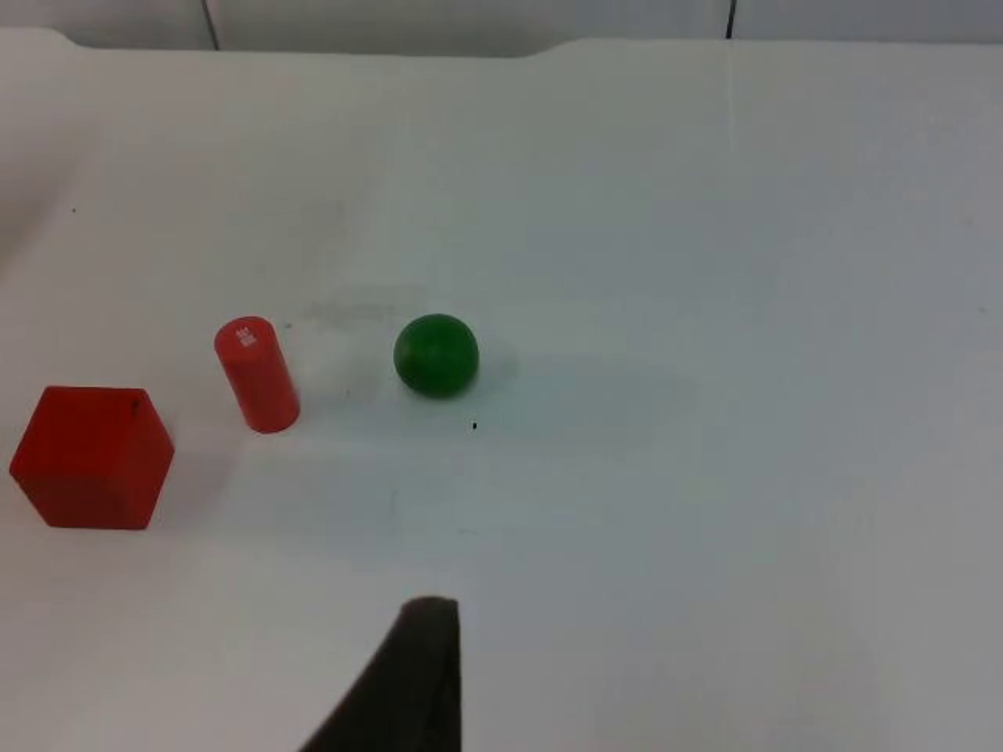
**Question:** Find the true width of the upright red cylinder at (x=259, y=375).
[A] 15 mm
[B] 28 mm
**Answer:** [B]

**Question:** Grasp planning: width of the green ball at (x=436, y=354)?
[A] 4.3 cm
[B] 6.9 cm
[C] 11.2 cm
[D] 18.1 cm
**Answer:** [A]

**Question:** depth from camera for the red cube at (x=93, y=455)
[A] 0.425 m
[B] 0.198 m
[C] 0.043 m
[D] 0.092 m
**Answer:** [A]

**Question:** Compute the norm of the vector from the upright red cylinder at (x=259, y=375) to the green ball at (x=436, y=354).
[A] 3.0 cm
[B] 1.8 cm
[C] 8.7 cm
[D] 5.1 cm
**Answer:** [C]

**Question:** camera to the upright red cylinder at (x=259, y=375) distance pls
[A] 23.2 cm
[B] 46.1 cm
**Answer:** [B]

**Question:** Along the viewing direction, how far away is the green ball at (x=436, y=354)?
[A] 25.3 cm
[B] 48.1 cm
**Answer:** [B]

